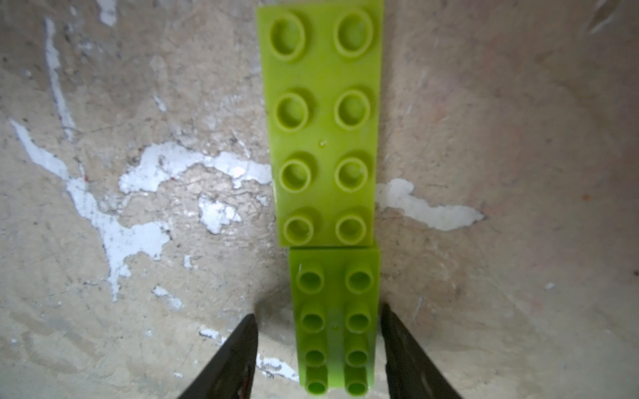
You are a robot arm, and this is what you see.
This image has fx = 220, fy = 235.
(1) Report the depth value at the point at (536, 146). Give it in centimetres.
Solution: around 7.2 cm
(2) Please determine how far apart the point at (128, 172) and the point at (408, 44) are. Give it in centimetres.
Solution: around 10.1 cm
(3) Estimate how far the point at (536, 146) lies from the point at (458, 165) in the physical scene. Give it in centimetres.
Solution: around 2.4 cm
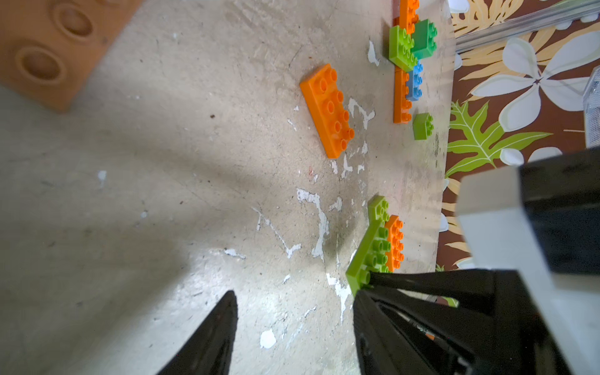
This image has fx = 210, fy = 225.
(4) Report the depth value at the point at (270, 292). Give it in centimetres.
Solution: around 14.6 cm
(5) Please determine how far apart the point at (333, 25) and the point at (270, 292) are. Give it in centimetres.
Solution: around 20.7 cm
(6) Estimate how far the point at (79, 30) lies from the point at (131, 185) in the physical scene. Give it in centimetres.
Solution: around 5.0 cm
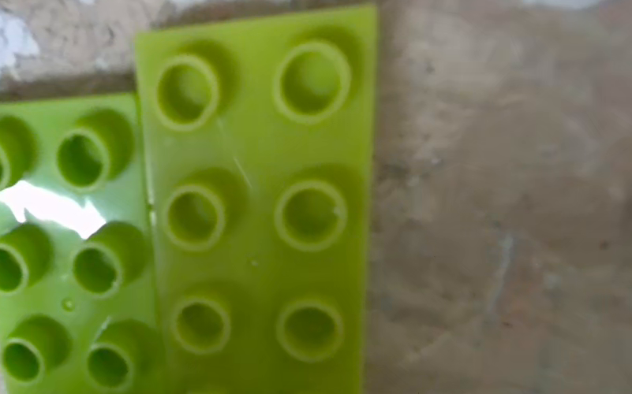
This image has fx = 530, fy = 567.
(7) Report the depth value at the point at (45, 246). Give it in centimetres.
Solution: around 7.8 cm
(8) Please determine how far apart the point at (408, 389) and the point at (45, 246) are. Give it in centimetres.
Solution: around 6.5 cm
(9) Estimate how far the point at (124, 121) lies from the point at (375, 325) in the physical scene. Give it in centimetres.
Solution: around 5.1 cm
